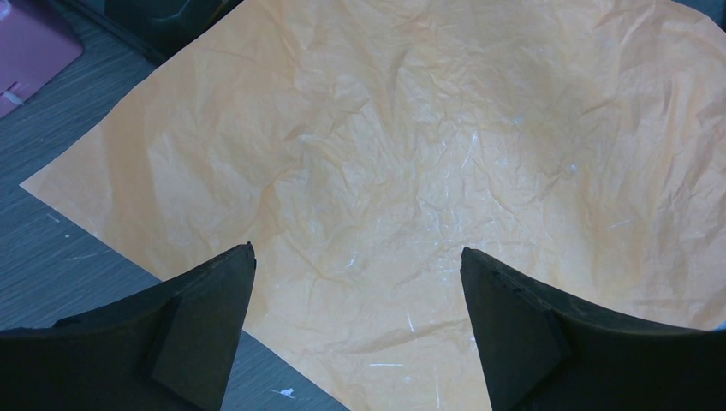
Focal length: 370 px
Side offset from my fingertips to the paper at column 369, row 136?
10 millimetres to the right
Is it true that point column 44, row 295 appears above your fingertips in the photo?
no
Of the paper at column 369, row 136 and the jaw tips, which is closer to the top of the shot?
the paper at column 369, row 136
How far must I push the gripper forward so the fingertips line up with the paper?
183 millimetres
